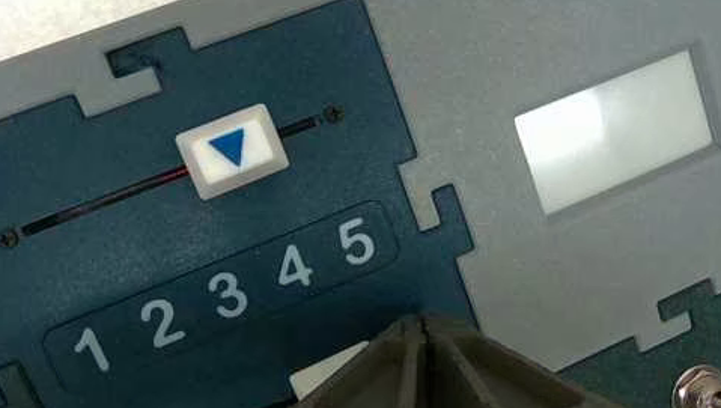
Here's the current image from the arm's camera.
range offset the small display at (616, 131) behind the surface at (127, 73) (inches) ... 0.9
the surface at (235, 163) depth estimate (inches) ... 4.9
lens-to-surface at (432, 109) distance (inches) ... 5.8
